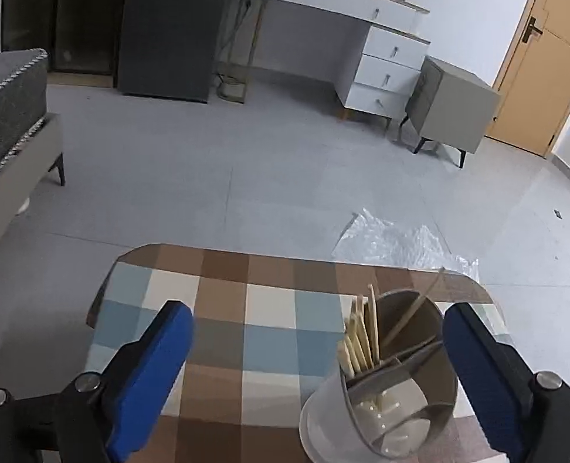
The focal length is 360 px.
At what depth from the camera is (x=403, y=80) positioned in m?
1.695

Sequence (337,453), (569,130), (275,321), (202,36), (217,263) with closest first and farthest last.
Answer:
1. (337,453)
2. (275,321)
3. (217,263)
4. (202,36)
5. (569,130)

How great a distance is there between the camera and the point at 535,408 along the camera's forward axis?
0.061 metres

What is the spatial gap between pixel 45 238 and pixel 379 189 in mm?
1215

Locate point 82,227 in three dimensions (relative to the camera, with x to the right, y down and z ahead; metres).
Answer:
(-0.578, -0.006, 0.919)

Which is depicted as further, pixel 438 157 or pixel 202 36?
pixel 438 157

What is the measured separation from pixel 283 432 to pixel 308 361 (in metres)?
0.095

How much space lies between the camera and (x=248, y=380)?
14.33 inches

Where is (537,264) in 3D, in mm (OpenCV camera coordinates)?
(1067, 153, 1266)

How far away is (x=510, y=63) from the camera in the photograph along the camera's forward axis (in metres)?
2.018

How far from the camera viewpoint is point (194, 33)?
56.07 inches

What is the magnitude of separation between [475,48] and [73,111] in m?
2.412

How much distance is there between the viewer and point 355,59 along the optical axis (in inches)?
66.56

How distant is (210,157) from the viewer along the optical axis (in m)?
1.330

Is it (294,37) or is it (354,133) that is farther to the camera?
(294,37)

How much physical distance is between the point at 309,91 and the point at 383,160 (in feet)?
2.512

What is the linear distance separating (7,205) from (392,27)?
171.1 centimetres

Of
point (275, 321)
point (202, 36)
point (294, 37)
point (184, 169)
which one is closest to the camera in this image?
point (275, 321)

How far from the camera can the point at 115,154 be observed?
1212 mm

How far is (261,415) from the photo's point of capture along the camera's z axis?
0.336 metres

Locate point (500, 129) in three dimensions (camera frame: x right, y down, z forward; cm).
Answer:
(167.2, -79.1, 238.2)

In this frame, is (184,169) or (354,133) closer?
(184,169)

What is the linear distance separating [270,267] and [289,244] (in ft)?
1.875
